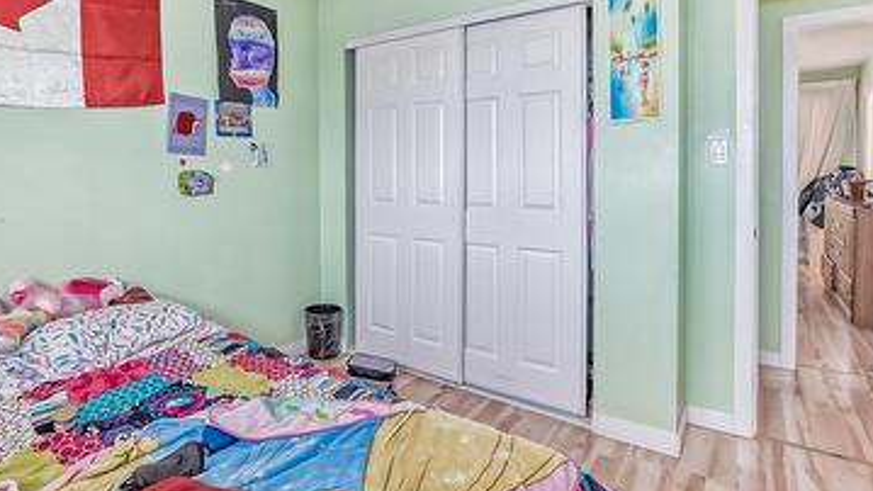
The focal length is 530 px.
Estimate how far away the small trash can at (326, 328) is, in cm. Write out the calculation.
Endpoints: (323, 302), (323, 360)
Actual size: about 36.8 cm
Size in pixels = 360 - 302 = 58 px
Distance = focal length * actual size / size in pixels = 530 * 36.8 / 58 = 336.3 cm
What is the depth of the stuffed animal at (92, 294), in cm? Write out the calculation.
Endpoints: (61, 299), (125, 286)
Actual size: about 27.7 cm
Size in pixels = sqrt((125 - 61)^2 + (299 - 286)^2) = 65 px
Distance = focal length * actual size / size in pixels = 530 * 27.7 / 65 = 225.9 cm
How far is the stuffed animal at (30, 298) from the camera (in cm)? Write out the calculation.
Endpoints: (5, 292), (63, 304)
Actual size: about 23.3 cm
Size in pixels = sqrt((63 - 5)^2 + (304 - 292)^2) = 59 px
Distance = focal length * actual size / size in pixels = 530 * 23.3 / 59 = 209.3 cm
